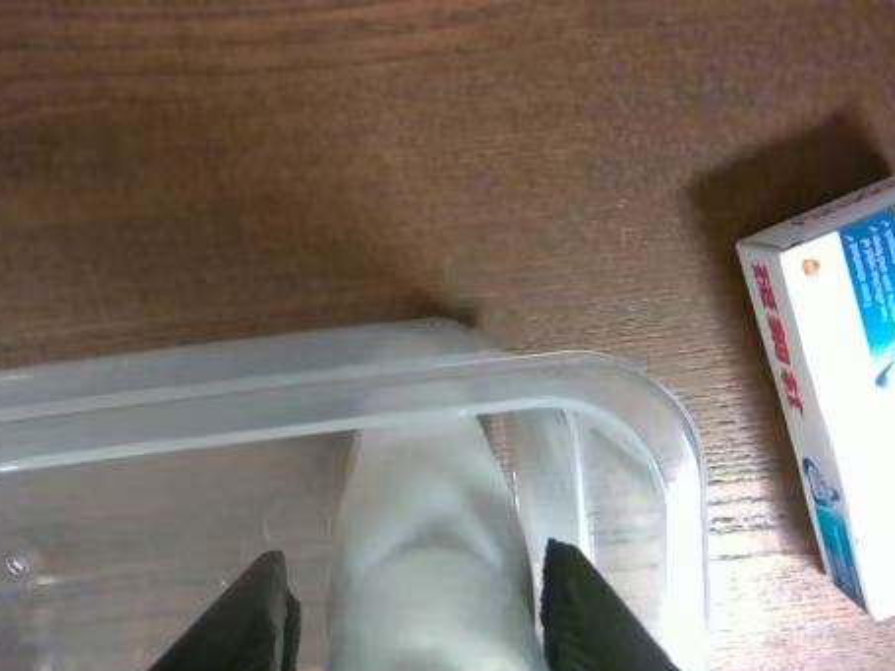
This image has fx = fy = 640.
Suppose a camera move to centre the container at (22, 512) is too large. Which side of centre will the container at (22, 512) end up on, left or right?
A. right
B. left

A. right

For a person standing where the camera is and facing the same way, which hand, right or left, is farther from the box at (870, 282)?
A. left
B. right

A. left

